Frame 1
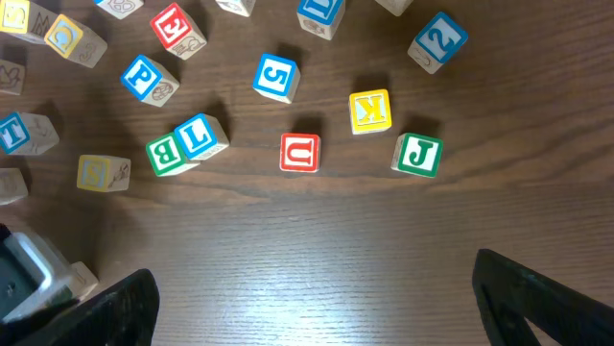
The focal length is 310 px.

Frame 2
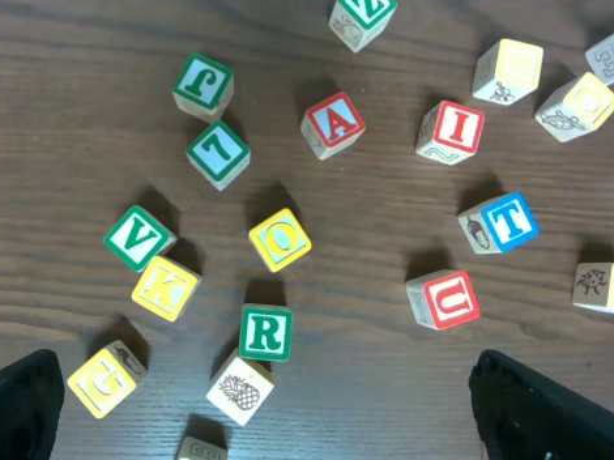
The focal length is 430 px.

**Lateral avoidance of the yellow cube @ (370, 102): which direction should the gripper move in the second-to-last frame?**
left

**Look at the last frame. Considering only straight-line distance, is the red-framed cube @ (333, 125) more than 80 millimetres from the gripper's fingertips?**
Yes

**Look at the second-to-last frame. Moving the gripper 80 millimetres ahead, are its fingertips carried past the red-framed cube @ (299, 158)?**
No

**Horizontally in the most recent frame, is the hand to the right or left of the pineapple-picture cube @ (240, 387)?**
right

